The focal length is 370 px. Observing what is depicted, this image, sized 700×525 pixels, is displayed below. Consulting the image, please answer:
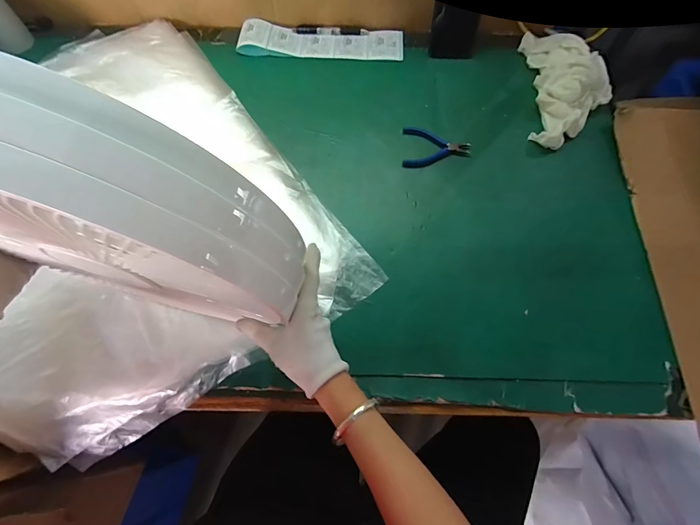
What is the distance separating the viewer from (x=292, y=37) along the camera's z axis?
2.322 ft

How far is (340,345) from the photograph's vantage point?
0.491 m

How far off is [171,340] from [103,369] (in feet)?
0.298

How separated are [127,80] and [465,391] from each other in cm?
72.3

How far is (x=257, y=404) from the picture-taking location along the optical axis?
19.06 inches

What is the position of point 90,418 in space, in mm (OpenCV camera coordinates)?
(-327, 197, 461)

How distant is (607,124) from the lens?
623 mm

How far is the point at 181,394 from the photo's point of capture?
1.549 ft

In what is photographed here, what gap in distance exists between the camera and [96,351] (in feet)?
1.554

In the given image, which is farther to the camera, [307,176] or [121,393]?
[307,176]

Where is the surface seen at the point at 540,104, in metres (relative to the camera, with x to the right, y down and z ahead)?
(0.331, -0.273, 0.634)

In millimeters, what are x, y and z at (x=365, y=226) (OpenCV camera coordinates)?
(24, -56, 563)

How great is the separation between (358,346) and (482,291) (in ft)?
0.640

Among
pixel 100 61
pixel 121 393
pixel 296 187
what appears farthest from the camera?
pixel 100 61

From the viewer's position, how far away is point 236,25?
0.728 meters

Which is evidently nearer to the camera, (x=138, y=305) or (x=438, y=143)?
(x=138, y=305)

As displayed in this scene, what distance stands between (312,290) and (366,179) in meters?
0.271

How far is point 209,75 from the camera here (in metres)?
0.638

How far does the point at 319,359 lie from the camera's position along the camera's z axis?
35.4 centimetres

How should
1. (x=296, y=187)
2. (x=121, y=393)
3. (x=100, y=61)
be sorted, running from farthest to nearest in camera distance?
1. (x=100, y=61)
2. (x=296, y=187)
3. (x=121, y=393)

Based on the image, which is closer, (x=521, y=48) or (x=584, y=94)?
(x=584, y=94)

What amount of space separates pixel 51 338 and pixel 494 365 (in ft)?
1.910

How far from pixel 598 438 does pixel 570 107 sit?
825mm
